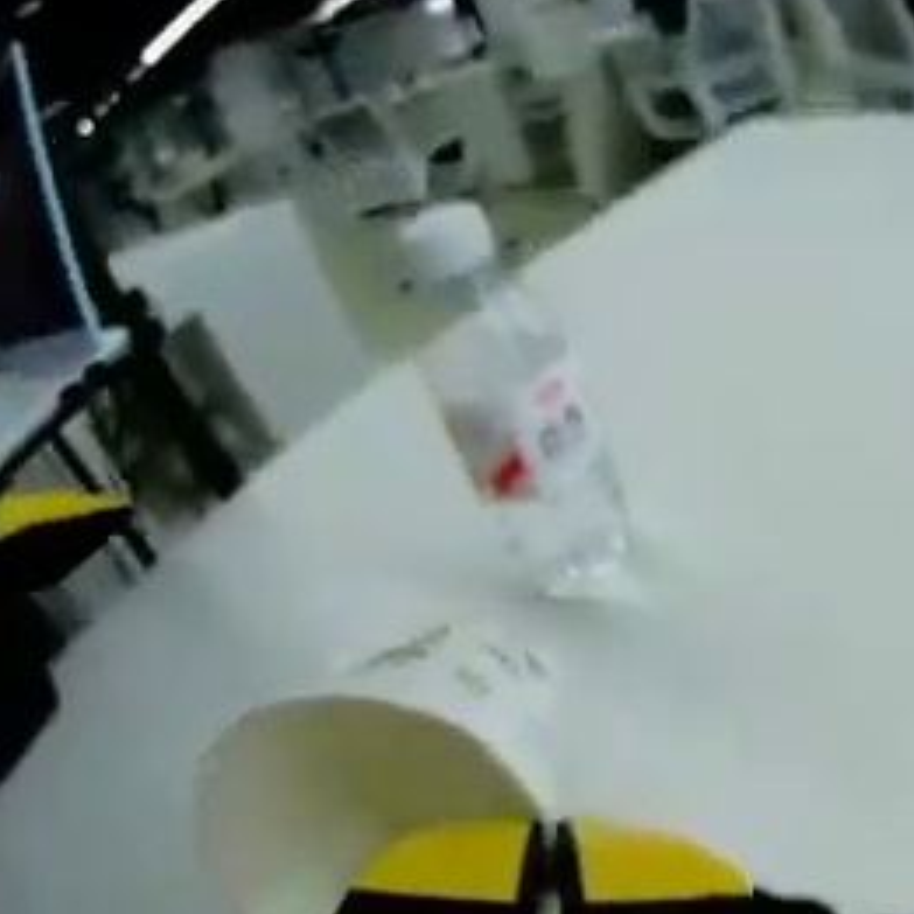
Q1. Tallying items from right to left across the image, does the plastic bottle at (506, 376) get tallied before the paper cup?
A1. yes

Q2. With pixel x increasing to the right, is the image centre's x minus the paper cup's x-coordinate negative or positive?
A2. positive

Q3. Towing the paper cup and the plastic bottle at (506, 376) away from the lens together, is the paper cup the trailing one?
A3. yes

